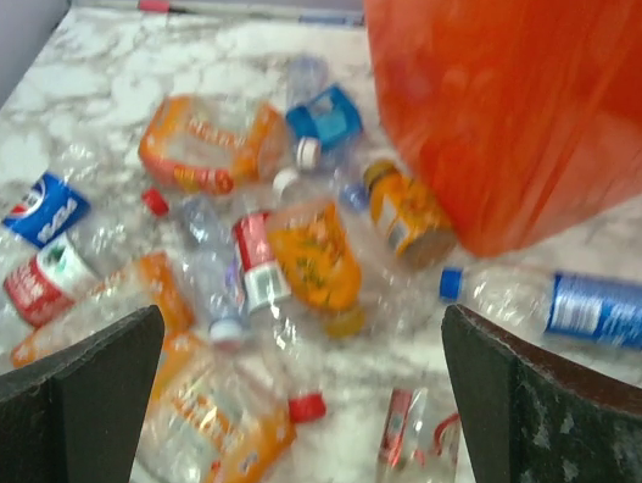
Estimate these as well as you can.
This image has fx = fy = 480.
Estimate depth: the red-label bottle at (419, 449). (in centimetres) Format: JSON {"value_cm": 36.3}
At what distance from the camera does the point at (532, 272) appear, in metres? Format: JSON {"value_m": 0.410}
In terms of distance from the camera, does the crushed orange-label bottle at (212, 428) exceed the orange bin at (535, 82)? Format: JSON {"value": true}
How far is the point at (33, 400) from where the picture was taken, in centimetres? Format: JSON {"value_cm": 8.3}
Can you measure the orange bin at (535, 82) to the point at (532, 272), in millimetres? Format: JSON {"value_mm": 201}
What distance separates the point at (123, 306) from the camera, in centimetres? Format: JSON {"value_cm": 46.8}
